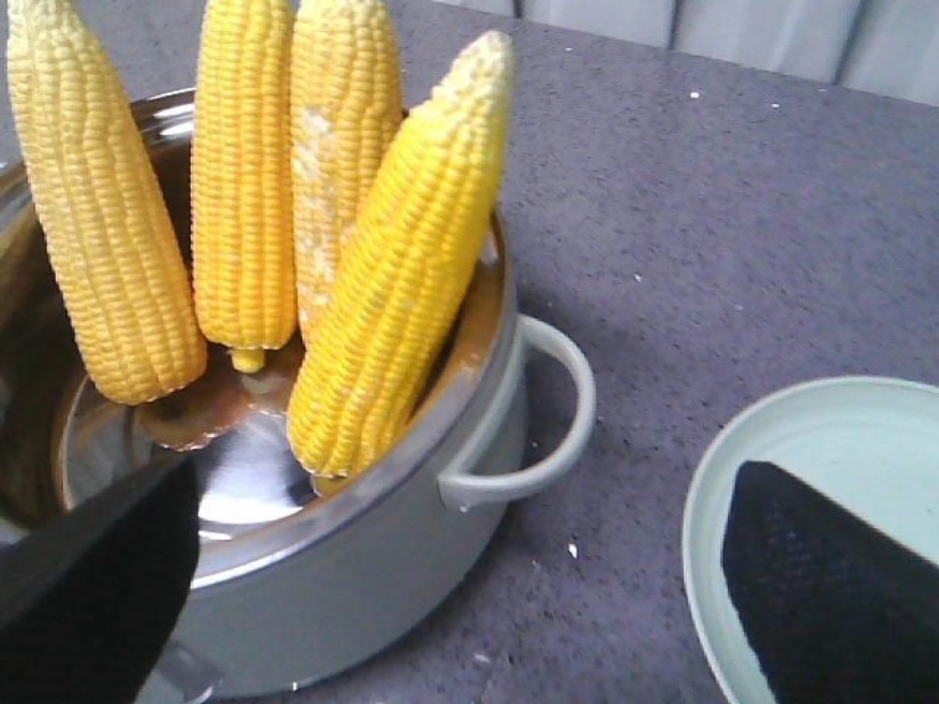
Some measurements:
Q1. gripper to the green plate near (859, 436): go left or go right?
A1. right

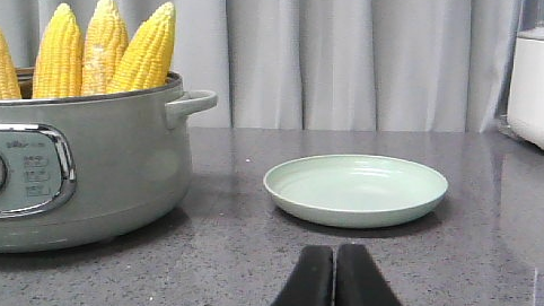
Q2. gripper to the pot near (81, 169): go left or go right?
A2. left

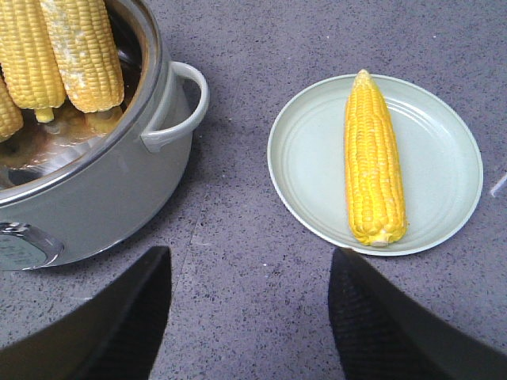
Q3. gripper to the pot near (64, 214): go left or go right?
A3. left

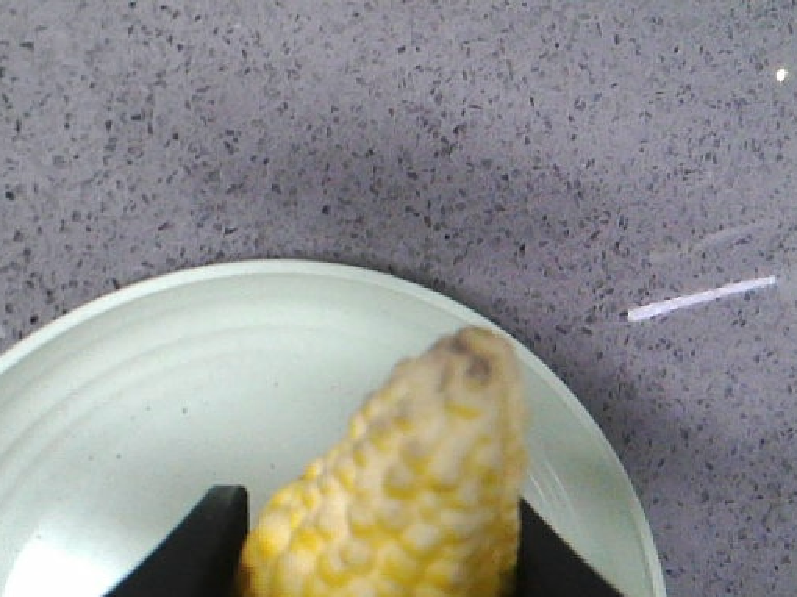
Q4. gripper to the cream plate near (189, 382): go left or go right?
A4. left

